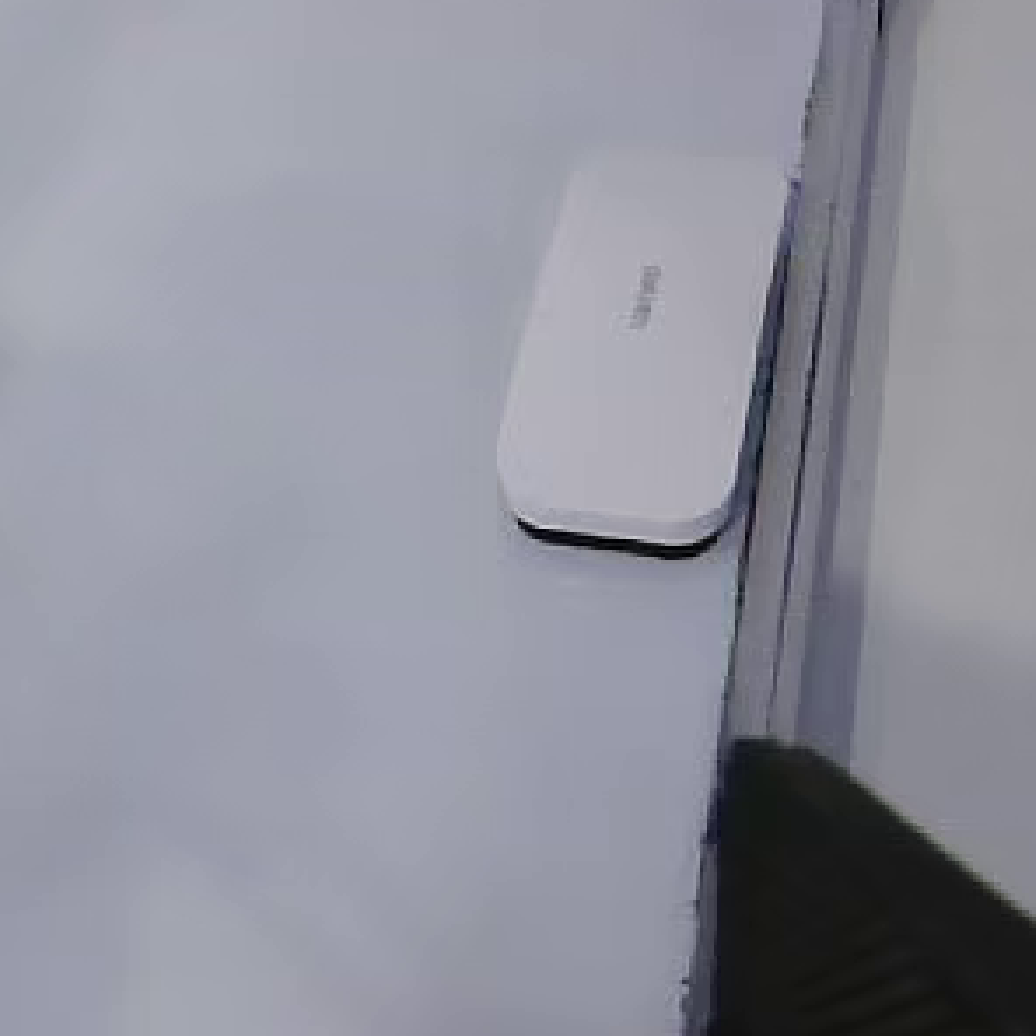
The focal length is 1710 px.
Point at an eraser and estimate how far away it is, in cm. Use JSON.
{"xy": [652, 344], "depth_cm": 45.0}
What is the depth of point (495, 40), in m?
0.578
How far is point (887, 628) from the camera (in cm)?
42.4
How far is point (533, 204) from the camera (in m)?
0.529
